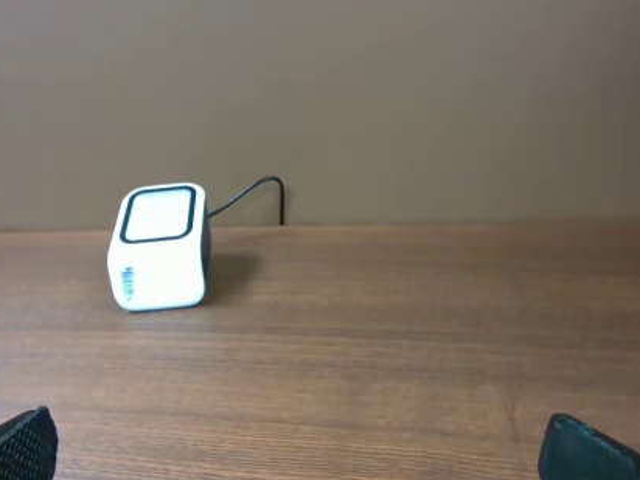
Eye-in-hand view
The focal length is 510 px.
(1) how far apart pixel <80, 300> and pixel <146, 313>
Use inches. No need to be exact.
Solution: 3 inches
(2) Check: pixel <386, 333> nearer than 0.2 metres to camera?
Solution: no
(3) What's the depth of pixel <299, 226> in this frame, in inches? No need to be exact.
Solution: 25 inches
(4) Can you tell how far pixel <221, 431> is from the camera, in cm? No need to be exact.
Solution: 33 centimetres
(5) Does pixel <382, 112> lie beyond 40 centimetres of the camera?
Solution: yes
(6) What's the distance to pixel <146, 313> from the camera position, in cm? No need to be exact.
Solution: 47 centimetres
